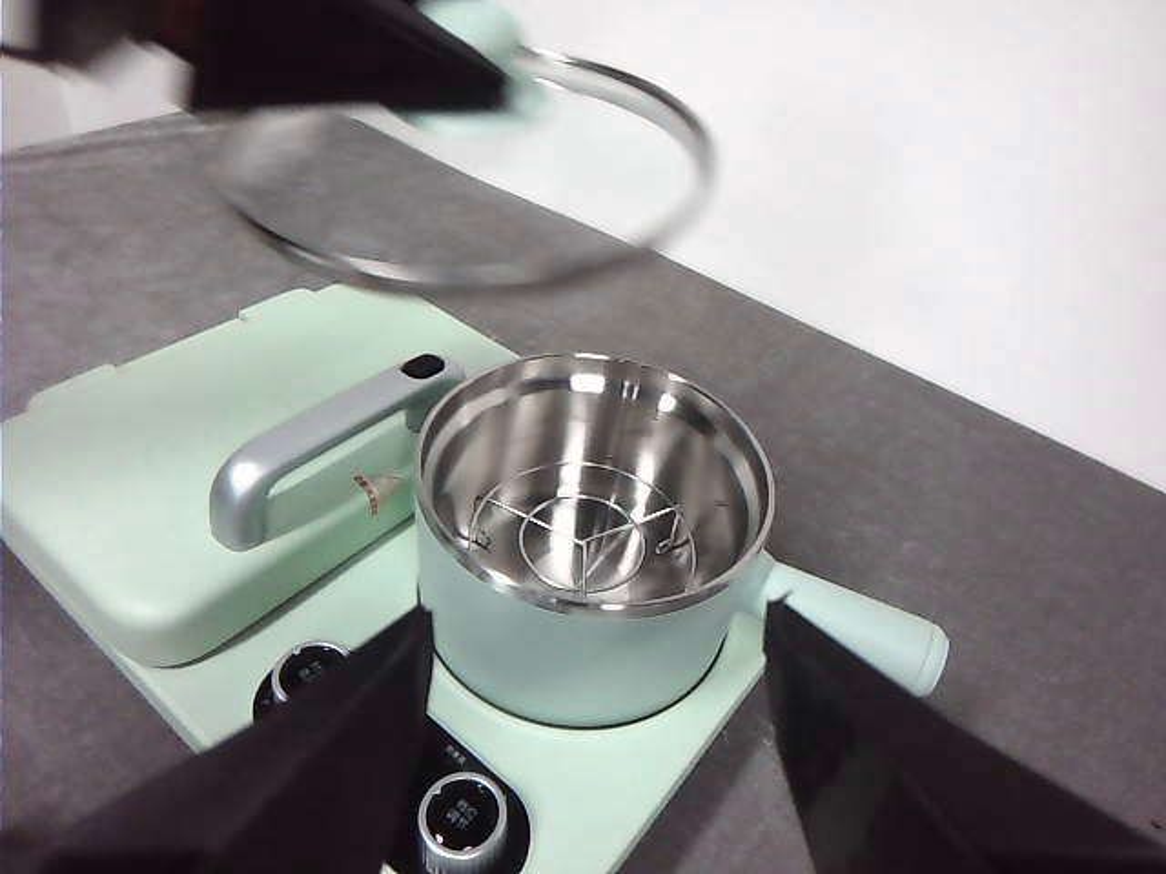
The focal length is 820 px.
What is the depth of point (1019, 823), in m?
0.069
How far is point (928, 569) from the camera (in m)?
0.529
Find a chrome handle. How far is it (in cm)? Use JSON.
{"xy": [325, 426], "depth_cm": 37.0}
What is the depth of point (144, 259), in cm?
67.2
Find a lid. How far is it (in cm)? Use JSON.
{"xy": [470, 173], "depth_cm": 88.5}
